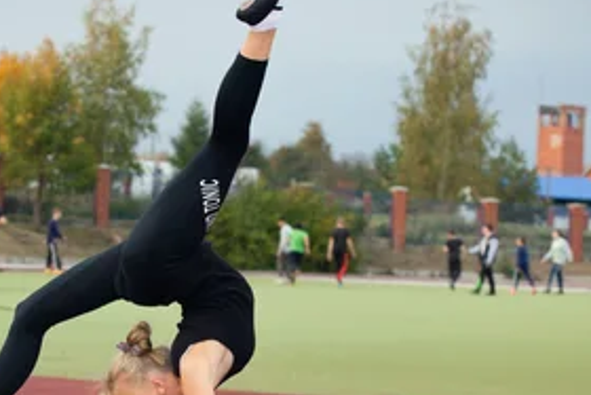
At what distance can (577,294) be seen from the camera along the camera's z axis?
3982 cm

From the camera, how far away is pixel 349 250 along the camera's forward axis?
4119 cm

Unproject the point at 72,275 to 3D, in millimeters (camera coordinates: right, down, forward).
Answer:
(-941, 330, 6076)

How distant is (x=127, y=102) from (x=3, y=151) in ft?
34.5

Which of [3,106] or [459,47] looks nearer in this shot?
[3,106]

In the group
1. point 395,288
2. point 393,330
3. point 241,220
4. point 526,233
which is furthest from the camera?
point 526,233

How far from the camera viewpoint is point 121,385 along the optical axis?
5749 mm

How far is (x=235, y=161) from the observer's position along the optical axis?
19.4 ft

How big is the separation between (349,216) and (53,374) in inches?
1672

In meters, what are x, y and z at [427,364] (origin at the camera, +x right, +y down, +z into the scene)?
(1.40, 1.78, 15.47)

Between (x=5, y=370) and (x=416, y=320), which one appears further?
(x=416, y=320)

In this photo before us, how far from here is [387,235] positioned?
2277 inches

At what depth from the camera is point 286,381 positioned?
1317 cm

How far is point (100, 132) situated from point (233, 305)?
6031cm

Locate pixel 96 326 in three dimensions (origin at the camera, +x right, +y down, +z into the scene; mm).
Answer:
(-2676, 1727, 19278)

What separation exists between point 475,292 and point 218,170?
1289 inches

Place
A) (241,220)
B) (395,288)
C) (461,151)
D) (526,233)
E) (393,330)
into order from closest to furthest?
(393,330), (395,288), (241,220), (526,233), (461,151)

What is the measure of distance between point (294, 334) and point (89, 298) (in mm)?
13312

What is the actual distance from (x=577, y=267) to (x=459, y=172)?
18.0 metres

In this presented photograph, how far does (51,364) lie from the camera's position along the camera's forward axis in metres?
13.9

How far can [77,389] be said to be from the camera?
37.8ft

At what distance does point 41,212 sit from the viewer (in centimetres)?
5697

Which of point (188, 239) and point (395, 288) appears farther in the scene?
point (395, 288)
